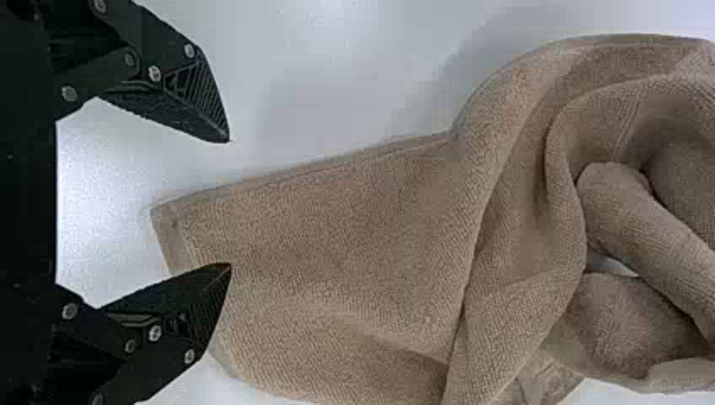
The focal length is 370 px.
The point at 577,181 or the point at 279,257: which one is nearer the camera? The point at 279,257.
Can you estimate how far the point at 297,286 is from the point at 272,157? About 3.2 inches.
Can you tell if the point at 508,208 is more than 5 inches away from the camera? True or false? True.
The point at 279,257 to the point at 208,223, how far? About 1.8 inches.
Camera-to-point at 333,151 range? About 9.5 inches.
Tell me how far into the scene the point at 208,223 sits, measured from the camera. About 8.4 inches.
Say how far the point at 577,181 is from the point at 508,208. About 2.5 inches.
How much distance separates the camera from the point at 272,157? About 9.2 inches.
